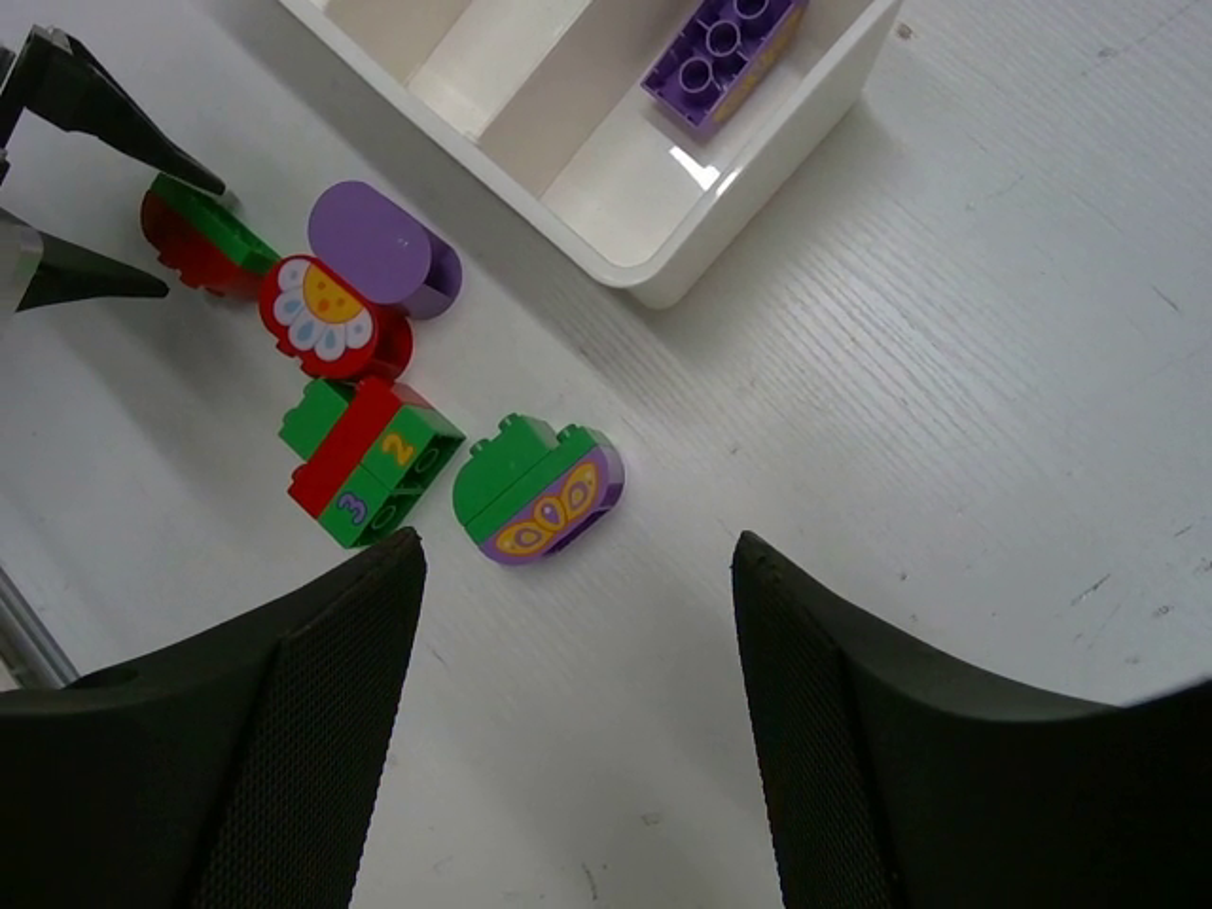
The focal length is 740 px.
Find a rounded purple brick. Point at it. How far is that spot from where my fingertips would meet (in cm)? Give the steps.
Where the fingertips would meet: at (575, 548), depth ≈ 14.9 cm
Rounded purple brick: at (392, 260), depth ≈ 30.7 cm
Forward = object depth - fingertip depth = 30.7 - 14.9 = 15.8 cm
Right of the fingertips ≈ -8.2 cm
Down from the fingertips ≈ -10.2 cm
Distance = sqrt(forward^2 + right^2 + down^2) = sqrt(15.8^2 + (-8.2)^2 + (-10.2)^2) = 20.5 cm
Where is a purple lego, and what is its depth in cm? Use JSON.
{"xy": [733, 38], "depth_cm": 28.9}
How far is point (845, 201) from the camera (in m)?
0.297
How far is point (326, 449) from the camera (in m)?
0.312
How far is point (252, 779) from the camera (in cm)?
8.0
